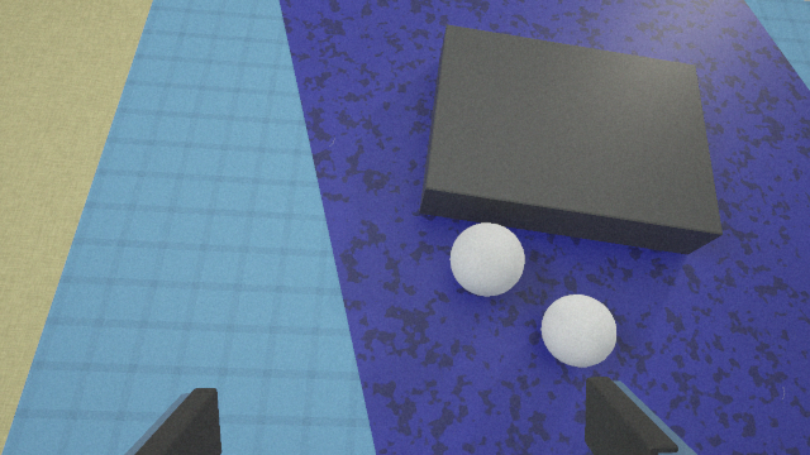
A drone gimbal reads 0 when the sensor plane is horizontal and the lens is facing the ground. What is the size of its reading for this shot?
24 deg
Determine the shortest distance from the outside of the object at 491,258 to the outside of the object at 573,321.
1 inch
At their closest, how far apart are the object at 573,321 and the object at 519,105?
2 inches
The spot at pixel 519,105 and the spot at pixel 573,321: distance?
6 inches
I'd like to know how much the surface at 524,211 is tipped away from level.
90 deg
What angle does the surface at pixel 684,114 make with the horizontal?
0 deg
